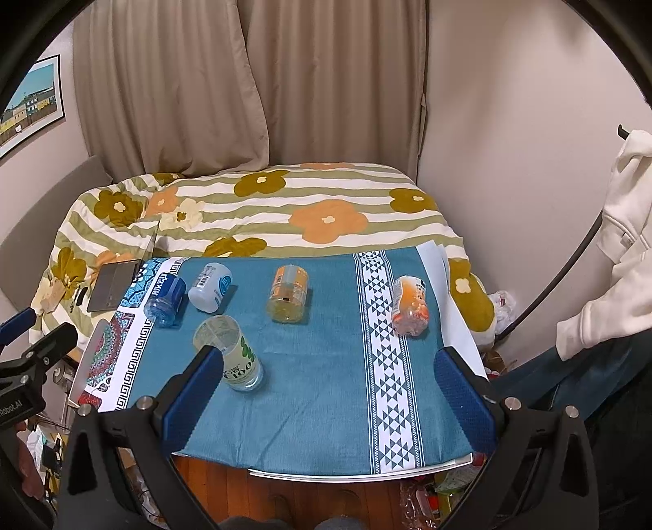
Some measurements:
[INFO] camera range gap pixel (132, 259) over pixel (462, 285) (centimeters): 24.1
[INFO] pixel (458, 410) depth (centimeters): 8.5
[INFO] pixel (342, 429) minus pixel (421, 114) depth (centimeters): -83.3
